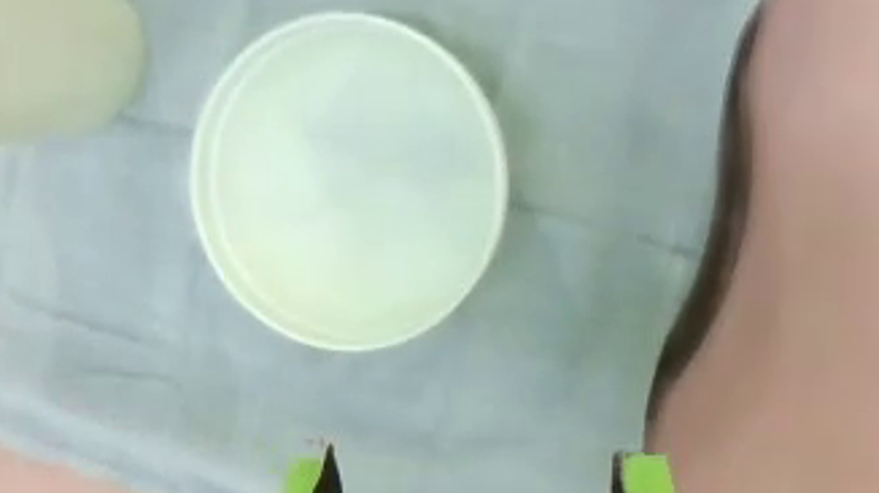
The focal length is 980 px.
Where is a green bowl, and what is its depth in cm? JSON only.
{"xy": [349, 179], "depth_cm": 33.5}
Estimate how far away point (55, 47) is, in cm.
32.5
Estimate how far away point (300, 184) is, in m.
0.34
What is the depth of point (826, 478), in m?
0.35
